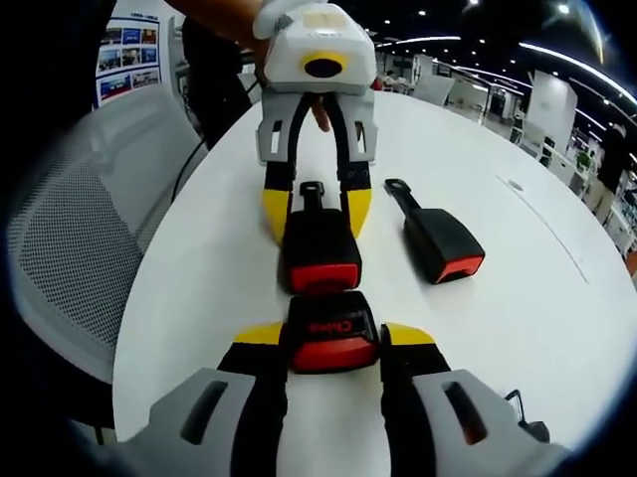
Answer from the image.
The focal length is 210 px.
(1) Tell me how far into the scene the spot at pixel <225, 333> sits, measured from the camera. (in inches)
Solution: 5.0 in
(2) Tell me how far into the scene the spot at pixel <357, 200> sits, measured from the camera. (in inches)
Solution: 6.8 in
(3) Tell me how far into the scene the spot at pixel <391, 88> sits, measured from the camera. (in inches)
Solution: 166.0 in
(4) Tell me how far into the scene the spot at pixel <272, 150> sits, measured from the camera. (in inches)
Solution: 6.2 in
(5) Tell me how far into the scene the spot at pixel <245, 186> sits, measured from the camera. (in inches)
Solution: 10.6 in
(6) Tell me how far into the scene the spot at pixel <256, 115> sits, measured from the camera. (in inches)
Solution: 25.2 in
